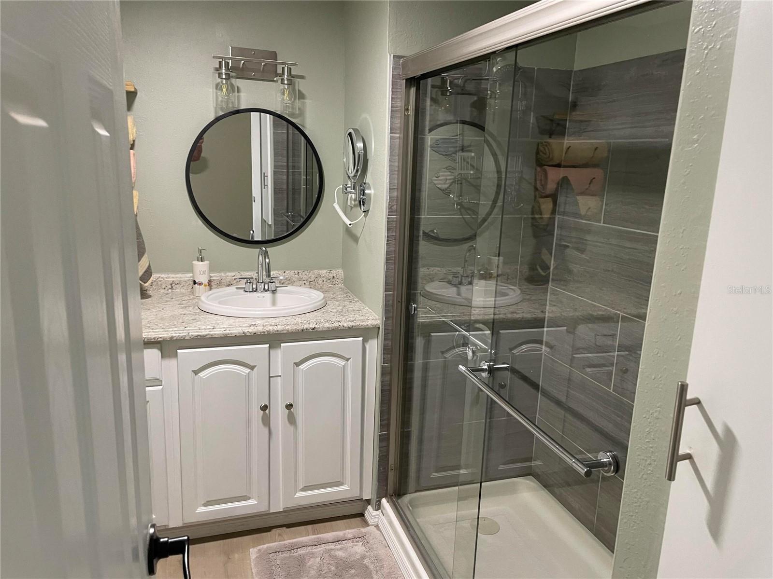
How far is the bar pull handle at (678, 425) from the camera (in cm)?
75.3
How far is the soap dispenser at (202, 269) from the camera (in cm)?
259.1
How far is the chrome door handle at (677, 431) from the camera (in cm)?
75.3
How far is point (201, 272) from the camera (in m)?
2.553
